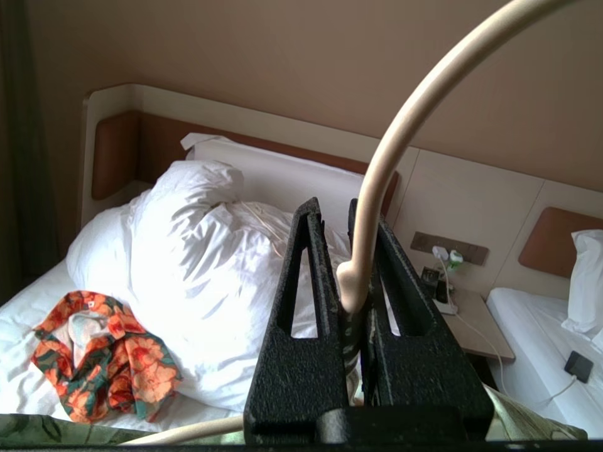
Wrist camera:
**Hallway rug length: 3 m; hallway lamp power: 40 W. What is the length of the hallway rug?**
3 m

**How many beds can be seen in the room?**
Two beds

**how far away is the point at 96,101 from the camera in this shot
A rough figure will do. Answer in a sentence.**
The camera is 141 cm from the point at 96,101.

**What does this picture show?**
A black gripper holds a beige cord in front of a bed with rumpled white bedding and an orange floral cloth, with a small table and another bed to the right.

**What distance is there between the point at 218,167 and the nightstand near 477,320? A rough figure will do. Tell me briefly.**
Straight line: 126 cm.

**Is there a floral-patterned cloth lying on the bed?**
Yes, a cloth with a floral pattern is lying on the bed.

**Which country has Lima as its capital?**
Peru

